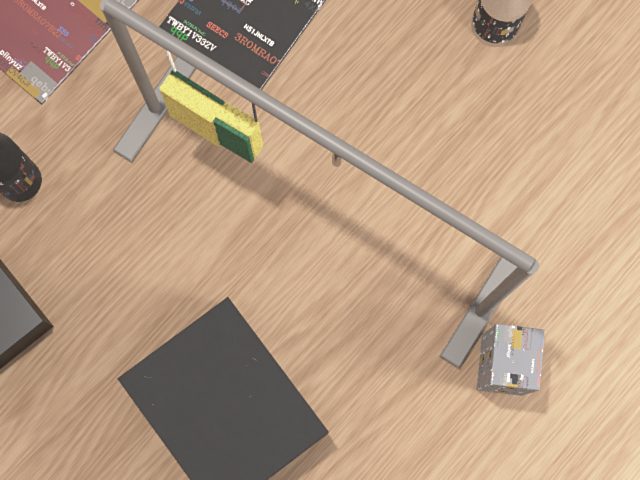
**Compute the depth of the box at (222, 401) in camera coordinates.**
approx. 1.51 meters

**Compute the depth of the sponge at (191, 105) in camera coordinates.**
approx. 1.38 meters

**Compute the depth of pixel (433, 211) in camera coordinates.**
approx. 1.25 meters

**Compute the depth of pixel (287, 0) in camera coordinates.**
approx. 1.69 meters

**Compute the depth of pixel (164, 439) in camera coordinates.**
approx. 1.50 meters

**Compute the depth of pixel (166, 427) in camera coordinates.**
approx. 1.51 meters

